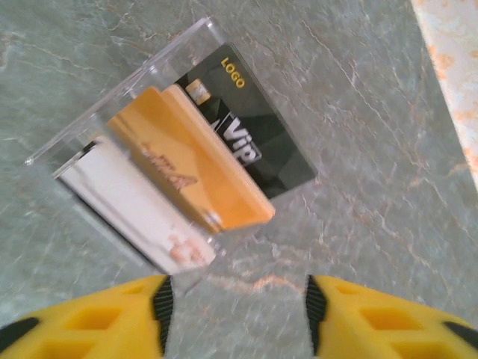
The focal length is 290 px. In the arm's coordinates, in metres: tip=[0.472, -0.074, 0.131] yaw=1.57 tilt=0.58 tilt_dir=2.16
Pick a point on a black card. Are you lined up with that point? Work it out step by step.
Black card: at (258, 142)
Spot straight below the gripper: (178, 232)
Gap right in the picture ≈ 0.043 m
Gap up in the picture ≈ 0.045 m
Picture right, in the arm's axes = (cos(yaw), sin(yaw)) = (cos(1.57), sin(1.57)) = (0.001, 1.000)
Picture up, in the arm's axes = (-sin(yaw), cos(yaw)) = (-1.000, 0.001)
Move = gap right × picture right + gap up × picture up = 0.043 × (0.001, 1.000) + 0.045 × (-1.000, 0.001) = (-0.045, 0.043) m
Goal = tip + move = (0.472, -0.074) + (-0.045, 0.043) = (0.427, -0.031) m
Length of the move = √((-0.045)² + 0.043²) = 0.062 m
Lined up (within 0.02 m)? 0.062 ≥ 0.02, so no
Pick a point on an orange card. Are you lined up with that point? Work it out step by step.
Orange card: at (187, 161)
Spot straight below the gripper: (178, 232)
Gap right in the picture ≈ 0.006 m
Gap up in the picture ≈ 0.036 m
Picture right, in the arm's axes = (cos(yaw), sin(yaw)) = (cos(1.57), sin(1.57)) = (0.001, 1.000)
Picture up, in the arm's axes = (-sin(yaw), cos(yaw)) = (-1.000, 0.001)
Move = gap right × picture right + gap up × picture up = 0.006 × (0.001, 1.000) + 0.036 × (-1.000, 0.001) = (-0.036, 0.006) m
Goal = tip + move = (0.472, -0.074) + (-0.036, 0.006) = (0.436, -0.068) m
Length of the move = √((-0.036)² + 0.006²) = 0.036 m
Lined up (within 0.02 m)? 0.036 ≥ 0.02, so no
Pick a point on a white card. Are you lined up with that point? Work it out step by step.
White card: at (134, 202)
Spot straight below the gripper: (178, 232)
Gap right in the picture ≈ -0.019 m
Gap up in the picture ≈ 0.016 m
Picture right, in the arm's axes = (cos(yaw), sin(yaw)) = (cos(1.57), sin(1.57)) = (0.001, 1.000)
Picture up, in the arm's axes = (-sin(yaw), cos(yaw)) = (-1.000, 0.001)
Move = gap right × picture right + gap up × picture up = -0.019 × (0.001, 1.000) + 0.016 × (-1.000, 0.001) = (-0.016, -0.019) m
Goal = tip + move = (0.472, -0.074) + (-0.016, -0.019) = (0.456, -0.093) m
Length of the move = √((-0.016)² + (-0.019)²) = 0.025 m
Lined up (within 0.02 m)? 0.025 ≥ 0.02, so no
